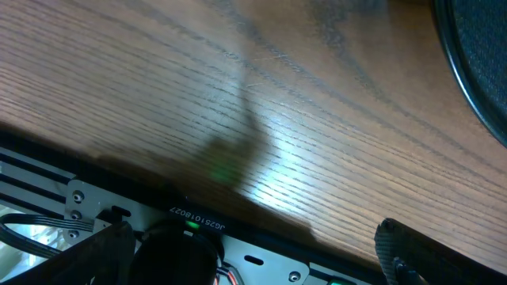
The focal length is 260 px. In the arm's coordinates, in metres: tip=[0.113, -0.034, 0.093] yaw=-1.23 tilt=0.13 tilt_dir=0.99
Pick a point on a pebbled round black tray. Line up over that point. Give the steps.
Pebbled round black tray: at (470, 23)
Spot straight below the gripper: (265, 138)
Error right in the picture ≈ 0.122 m
Error up in the picture ≈ 0.080 m
Picture right, in the arm's axes = (cos(yaw), sin(yaw)) = (cos(-1.23), sin(-1.23)) = (0.334, -0.942)
Picture up, in the arm's axes = (-sin(yaw), cos(yaw)) = (0.942, 0.334)
Move = error right × picture right + error up × picture up = 0.122 × (0.334, -0.942) + 0.080 × (0.942, 0.334) = (0.116, -0.088) m
Goal = tip + move = (0.113, -0.034) + (0.116, -0.088) = (0.229, -0.122) m
Length of the move = √(0.116² + (-0.088)²) = 0.146 m
Lined up before moving (within 0.02 m)? 0.146 ≥ 0.02, so no
